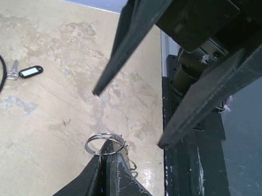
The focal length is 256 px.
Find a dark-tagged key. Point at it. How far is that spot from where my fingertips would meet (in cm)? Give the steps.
Where the fingertips would meet: at (108, 157), depth ≈ 14.8 cm
Dark-tagged key: at (22, 71), depth ≈ 48.4 cm
Forward = object depth - fingertip depth = 48.4 - 14.8 = 33.6 cm
Right of the fingertips ≈ -18.2 cm
Down from the fingertips ≈ -10.7 cm
Total distance = sqrt(forward^2 + right^2 + down^2) = sqrt(33.6^2 + (-18.2)^2 + (-10.7)^2) = 39.7 cm
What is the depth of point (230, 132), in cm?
50.6
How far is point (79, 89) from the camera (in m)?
0.495
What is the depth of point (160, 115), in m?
0.501
